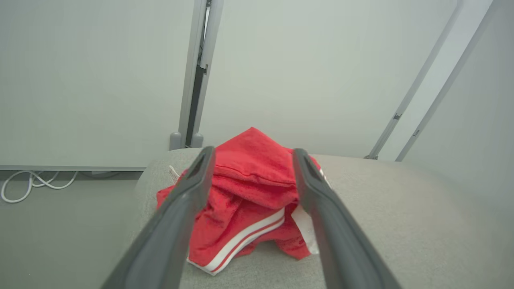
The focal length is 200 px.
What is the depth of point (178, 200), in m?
0.073
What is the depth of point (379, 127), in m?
1.104
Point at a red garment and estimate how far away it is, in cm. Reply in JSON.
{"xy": [245, 218], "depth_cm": 22.7}
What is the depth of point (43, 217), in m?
0.546
